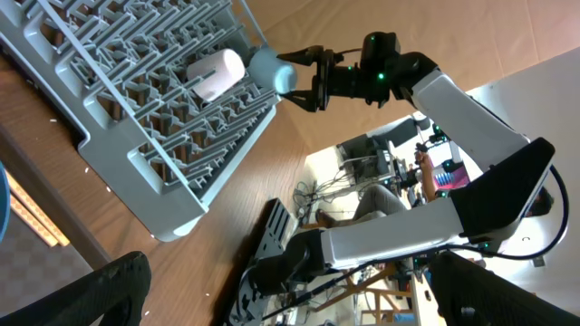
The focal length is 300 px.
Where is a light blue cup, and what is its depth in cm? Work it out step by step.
Position in the image: (273, 71)
Edge pixels: (252, 57), (293, 89)
Apparent span = sqrt((293 - 252)^2 + (89 - 57)^2) = 52 px
Real span: about 10.8 cm
Depth = focal length * real span / apparent span = 300 * 10.8 / 52 = 62.3 cm
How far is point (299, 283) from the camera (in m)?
0.48
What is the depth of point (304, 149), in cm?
97.1
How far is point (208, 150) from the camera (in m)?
0.52
